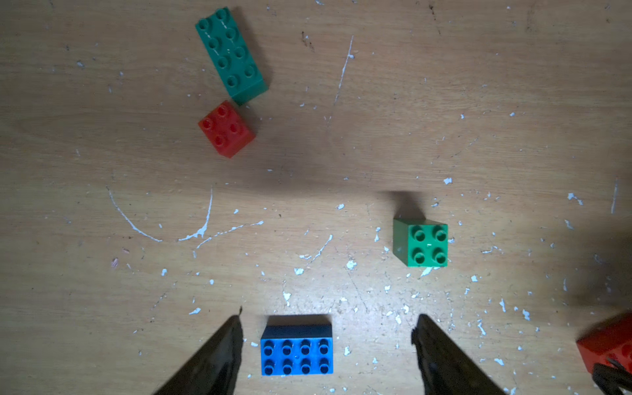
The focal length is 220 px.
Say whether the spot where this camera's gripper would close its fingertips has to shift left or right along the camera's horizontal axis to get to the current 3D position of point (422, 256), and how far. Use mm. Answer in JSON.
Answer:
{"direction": "right", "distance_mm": 78}

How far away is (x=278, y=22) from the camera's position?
0.653 feet

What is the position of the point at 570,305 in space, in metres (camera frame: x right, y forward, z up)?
(0.243, 0.215, -0.097)

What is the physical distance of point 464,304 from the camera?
8.42 inches

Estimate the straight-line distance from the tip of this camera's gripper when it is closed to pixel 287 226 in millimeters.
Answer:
121

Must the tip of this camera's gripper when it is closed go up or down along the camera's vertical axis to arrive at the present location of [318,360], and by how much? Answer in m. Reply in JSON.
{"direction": "down", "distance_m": 0.085}

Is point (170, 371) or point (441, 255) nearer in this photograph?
point (441, 255)

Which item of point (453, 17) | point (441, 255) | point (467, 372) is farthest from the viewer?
point (453, 17)

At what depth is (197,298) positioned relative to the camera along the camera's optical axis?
213 millimetres

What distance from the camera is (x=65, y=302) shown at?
0.212 m

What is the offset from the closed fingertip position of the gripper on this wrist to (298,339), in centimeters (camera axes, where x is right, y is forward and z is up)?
(-2.1, 10.1, -6.6)

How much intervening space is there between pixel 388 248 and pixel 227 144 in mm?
170

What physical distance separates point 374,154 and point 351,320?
150mm

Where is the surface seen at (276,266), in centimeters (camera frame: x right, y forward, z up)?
(-4.4, 21.1, -6.0)

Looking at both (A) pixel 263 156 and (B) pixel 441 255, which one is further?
(A) pixel 263 156

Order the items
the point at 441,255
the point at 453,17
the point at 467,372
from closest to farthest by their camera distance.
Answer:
the point at 467,372
the point at 441,255
the point at 453,17

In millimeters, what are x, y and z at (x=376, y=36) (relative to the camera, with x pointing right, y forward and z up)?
(49, 200, 138)

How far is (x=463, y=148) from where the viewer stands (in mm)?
205

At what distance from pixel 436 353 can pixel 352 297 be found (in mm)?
146

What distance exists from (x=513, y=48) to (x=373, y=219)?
0.193 meters

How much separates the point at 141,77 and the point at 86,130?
0.069 metres

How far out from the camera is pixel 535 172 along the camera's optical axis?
0.207 metres

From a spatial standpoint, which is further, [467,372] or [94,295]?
[94,295]

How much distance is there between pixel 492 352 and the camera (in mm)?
217

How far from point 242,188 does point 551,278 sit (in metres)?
0.307

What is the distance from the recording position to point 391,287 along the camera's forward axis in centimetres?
21.3

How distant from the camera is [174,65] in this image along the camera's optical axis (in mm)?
201
